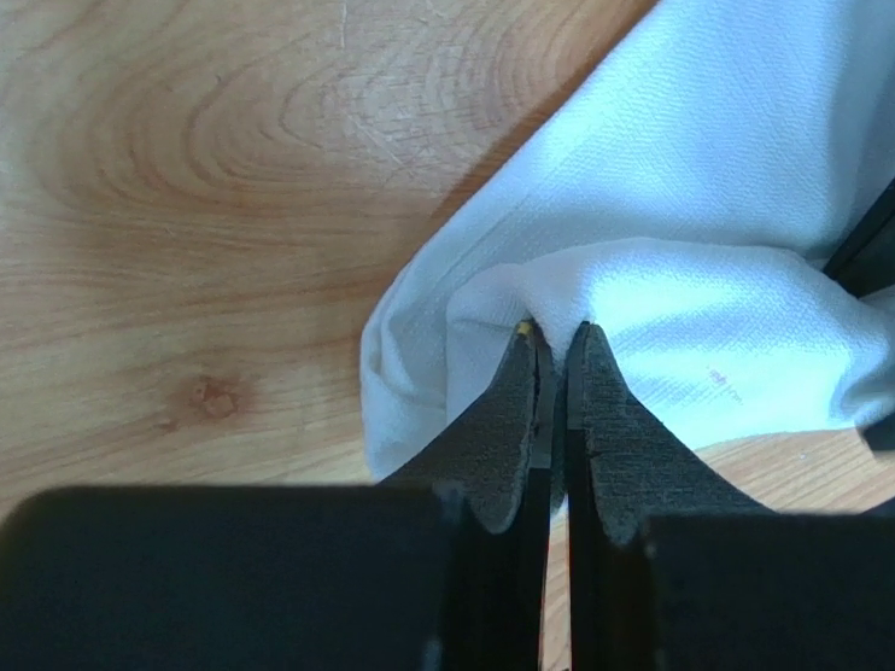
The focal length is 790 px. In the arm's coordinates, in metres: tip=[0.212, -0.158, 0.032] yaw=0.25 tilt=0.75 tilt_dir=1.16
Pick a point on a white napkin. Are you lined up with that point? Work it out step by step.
White napkin: at (718, 153)
Spot straight below the gripper: (503, 299)
Offset right in the picture ≈ 0.055 m
Offset up in the picture ≈ 0.028 m
Picture right, in the arm's axes = (cos(yaw), sin(yaw)) = (cos(0.25), sin(0.25)) = (0.969, 0.247)
Picture up, in the arm's axes = (-sin(yaw), cos(yaw)) = (-0.247, 0.969)
Move = offset right × picture right + offset up × picture up = 0.055 × (0.969, 0.247) + 0.028 × (-0.247, 0.969) = (0.046, 0.041) m
Goal = tip + move = (0.212, -0.158) + (0.046, 0.041) = (0.258, -0.117) m
Length of the move = √(0.046² + 0.041²) = 0.062 m
Lined up (within 0.02 m)? 0.062 ≥ 0.02, so no
